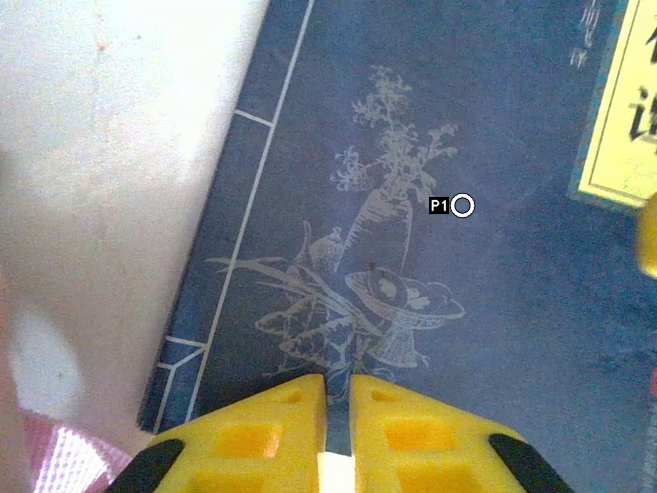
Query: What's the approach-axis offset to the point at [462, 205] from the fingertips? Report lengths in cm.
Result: roughly 2.5 cm
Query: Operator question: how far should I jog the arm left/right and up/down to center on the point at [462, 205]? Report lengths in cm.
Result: 3.1 cm to the right and 3.8 cm up
